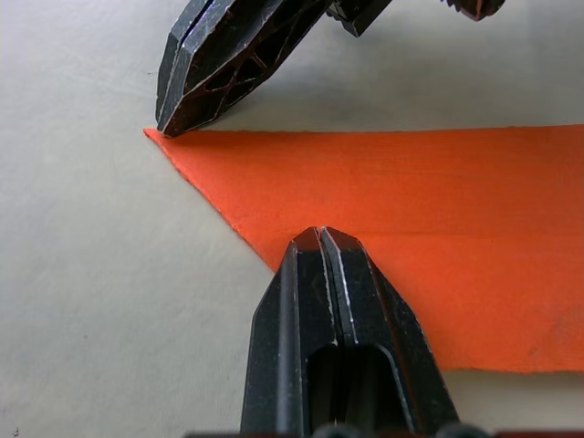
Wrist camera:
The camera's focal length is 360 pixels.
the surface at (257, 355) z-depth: 6.1 centimeters
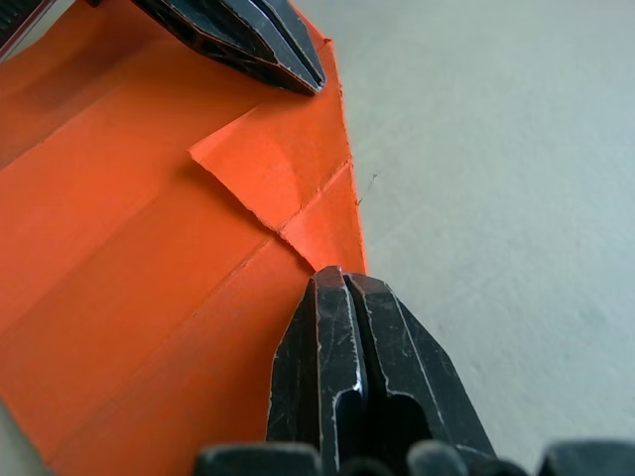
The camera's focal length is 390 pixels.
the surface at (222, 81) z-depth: 13.7 centimeters
